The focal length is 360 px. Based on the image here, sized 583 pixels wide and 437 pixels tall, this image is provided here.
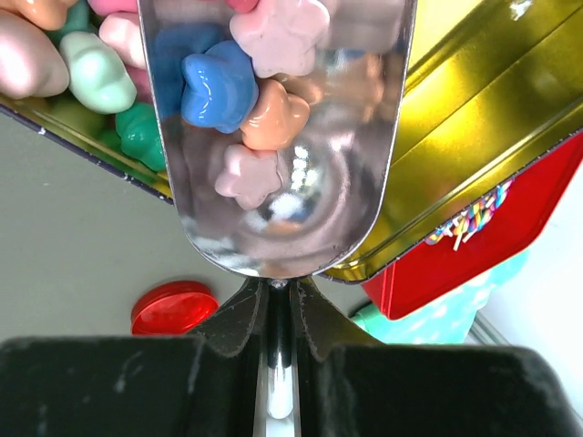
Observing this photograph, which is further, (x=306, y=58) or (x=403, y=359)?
(x=306, y=58)

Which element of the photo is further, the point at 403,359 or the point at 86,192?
the point at 86,192

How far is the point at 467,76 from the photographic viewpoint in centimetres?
17.8

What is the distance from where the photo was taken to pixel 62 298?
0.730ft

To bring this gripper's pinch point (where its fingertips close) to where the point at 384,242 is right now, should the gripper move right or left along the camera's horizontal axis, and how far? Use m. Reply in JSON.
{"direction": "right", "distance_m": 0.054}

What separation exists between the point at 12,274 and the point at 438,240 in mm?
360

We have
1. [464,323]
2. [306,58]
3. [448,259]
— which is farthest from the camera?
[464,323]

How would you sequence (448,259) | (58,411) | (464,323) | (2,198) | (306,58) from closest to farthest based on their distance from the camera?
(58,411) < (306,58) < (2,198) < (448,259) < (464,323)

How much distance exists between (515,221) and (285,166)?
1.129 ft

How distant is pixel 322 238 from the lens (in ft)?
0.37

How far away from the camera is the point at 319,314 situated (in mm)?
90

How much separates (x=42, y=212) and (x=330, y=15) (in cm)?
17.4

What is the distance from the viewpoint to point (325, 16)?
0.09 meters

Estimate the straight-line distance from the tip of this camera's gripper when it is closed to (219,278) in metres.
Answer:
0.14

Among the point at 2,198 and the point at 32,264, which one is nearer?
the point at 2,198

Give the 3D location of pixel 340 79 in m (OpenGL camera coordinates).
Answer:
(0.013, 0.039, -0.097)

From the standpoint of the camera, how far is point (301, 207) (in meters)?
0.11

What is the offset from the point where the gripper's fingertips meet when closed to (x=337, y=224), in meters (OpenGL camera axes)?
(0.018, 0.019, 0.037)

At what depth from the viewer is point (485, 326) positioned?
635 mm

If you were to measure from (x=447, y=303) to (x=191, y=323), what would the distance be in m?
0.33

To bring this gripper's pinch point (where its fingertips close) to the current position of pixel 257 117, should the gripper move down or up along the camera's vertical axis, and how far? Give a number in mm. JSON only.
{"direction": "up", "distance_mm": 50}

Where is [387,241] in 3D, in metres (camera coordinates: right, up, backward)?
(0.051, -0.011, -0.190)

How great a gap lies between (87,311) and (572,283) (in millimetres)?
562

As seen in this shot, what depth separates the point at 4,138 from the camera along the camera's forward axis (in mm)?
155

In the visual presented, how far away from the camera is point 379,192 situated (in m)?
0.10

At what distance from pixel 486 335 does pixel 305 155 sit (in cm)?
65.8

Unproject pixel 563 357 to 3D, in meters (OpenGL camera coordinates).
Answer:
(0.401, -0.200, -0.520)
